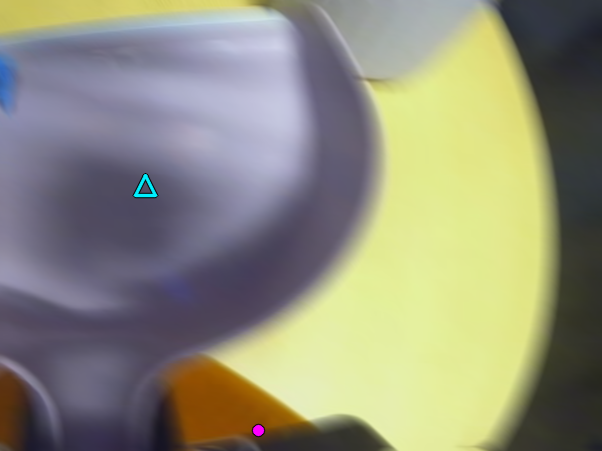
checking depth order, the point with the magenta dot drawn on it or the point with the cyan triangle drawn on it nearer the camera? The point with the magenta dot drawn on it.
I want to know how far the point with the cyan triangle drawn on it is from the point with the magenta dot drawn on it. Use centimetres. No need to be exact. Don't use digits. Eleven centimetres.
